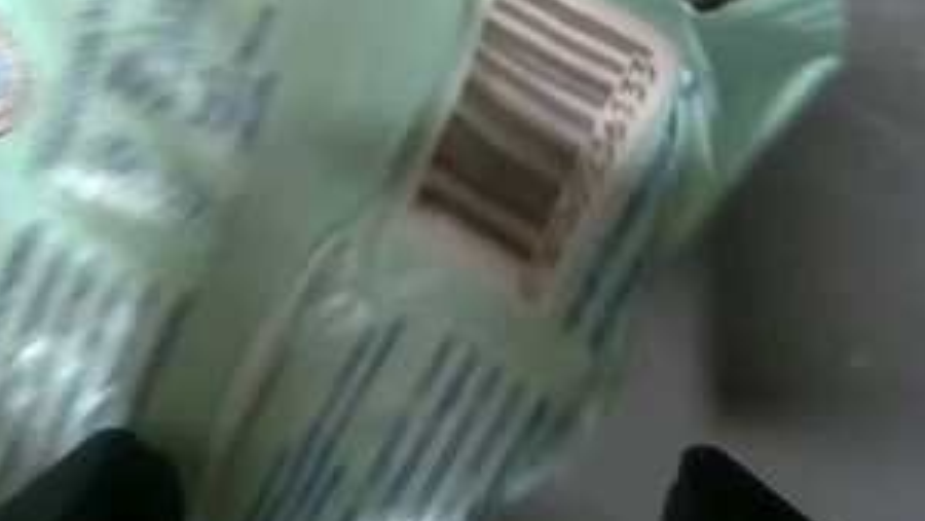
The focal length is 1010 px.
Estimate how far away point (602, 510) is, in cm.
11.3
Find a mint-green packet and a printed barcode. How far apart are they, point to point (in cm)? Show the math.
Mint-green packet: at (316, 112), depth ≈ 8.3 cm
Printed barcode: at (562, 97), depth ≈ 8.2 cm
Gap in the image plane ≈ 2.0 cm
Depth gap = 8.3 - 8.2 = 0.1 cm
Distance = sqrt(gap in the image plane^2 + depth gap^2) = sqrt(2.0^2 + 0.1^2) = 2.0 cm
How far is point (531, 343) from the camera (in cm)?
8.6
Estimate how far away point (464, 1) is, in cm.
8.1
